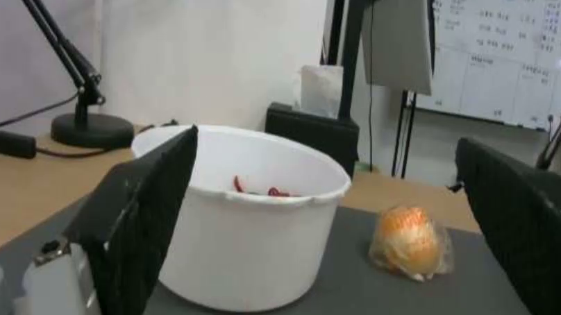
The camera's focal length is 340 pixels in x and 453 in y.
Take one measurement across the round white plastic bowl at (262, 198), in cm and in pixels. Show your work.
Actual span ≈ 21.3 cm
Opposite edges: (233, 311), (279, 137)
Span in the image = √((279 − 233)² + (311 − 137)²) = 180 px
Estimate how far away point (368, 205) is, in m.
0.626
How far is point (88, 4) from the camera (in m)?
0.778
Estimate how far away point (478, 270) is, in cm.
47.0
